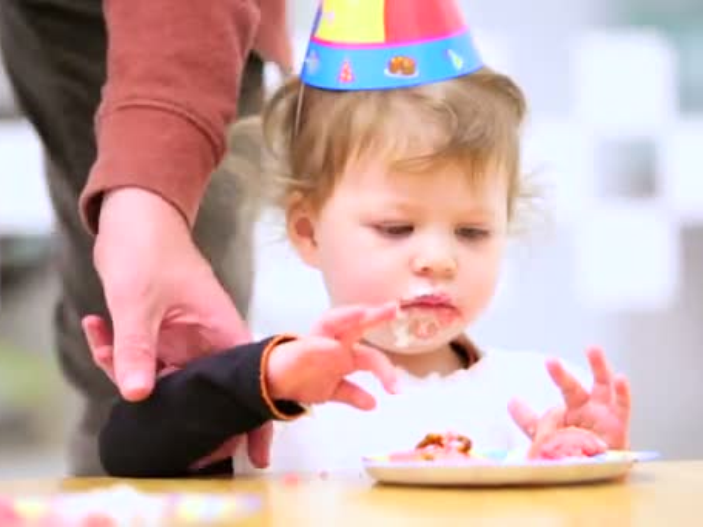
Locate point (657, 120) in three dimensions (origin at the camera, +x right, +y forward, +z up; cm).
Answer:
(53, 459, 25)

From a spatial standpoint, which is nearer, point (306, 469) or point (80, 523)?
point (80, 523)

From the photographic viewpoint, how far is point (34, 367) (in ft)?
15.3

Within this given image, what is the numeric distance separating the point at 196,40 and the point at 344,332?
463 mm

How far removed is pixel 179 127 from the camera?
201 centimetres

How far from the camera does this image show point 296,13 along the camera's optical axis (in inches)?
177

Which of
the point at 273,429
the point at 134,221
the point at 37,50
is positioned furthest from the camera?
the point at 37,50

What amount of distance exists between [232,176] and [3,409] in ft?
6.83

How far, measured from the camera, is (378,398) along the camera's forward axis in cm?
233

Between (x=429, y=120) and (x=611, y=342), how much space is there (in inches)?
91.2

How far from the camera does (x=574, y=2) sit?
4.65m

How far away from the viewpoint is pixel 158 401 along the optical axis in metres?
1.98

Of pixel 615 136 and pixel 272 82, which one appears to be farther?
pixel 615 136

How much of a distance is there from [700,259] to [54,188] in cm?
192

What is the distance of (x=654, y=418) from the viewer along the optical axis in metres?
4.56

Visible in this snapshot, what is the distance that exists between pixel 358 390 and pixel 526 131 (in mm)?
779

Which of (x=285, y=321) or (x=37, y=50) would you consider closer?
(x=37, y=50)

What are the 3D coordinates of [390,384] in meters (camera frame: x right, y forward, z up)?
(0.02, 1.64, -0.08)

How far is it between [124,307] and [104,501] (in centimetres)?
28

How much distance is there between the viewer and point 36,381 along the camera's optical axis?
4.65 m

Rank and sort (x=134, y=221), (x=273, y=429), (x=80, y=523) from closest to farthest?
(x=80, y=523), (x=134, y=221), (x=273, y=429)

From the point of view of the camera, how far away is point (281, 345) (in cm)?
179

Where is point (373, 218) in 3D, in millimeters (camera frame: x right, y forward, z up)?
(19, 2229, 38)
